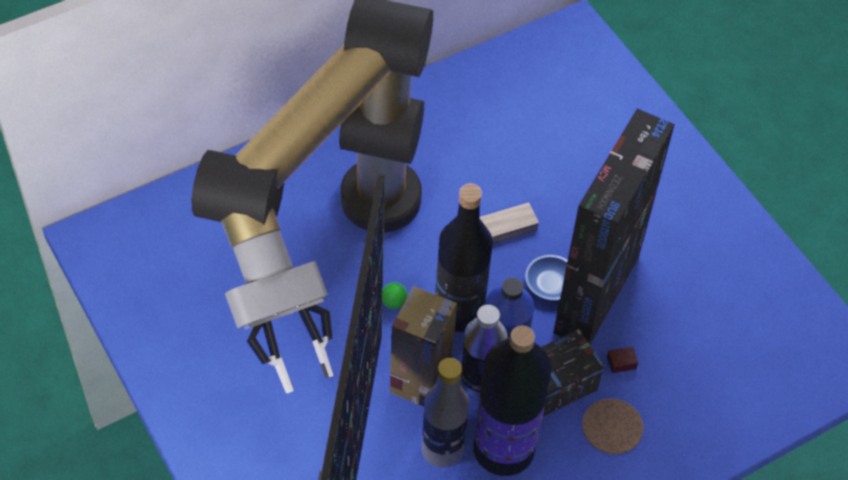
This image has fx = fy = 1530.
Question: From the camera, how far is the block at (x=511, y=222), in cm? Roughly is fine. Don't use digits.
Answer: two hundred thirty-six centimetres

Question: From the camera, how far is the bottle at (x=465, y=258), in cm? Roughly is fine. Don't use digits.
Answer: two hundred eleven centimetres

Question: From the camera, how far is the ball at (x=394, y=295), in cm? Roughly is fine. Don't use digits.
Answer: two hundred twenty-six centimetres

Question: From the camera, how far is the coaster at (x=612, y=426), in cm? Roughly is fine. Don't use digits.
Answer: two hundred nineteen centimetres

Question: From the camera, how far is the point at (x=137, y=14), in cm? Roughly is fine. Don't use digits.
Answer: two hundred twelve centimetres

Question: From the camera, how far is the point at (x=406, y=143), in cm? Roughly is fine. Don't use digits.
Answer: two hundred twenty centimetres

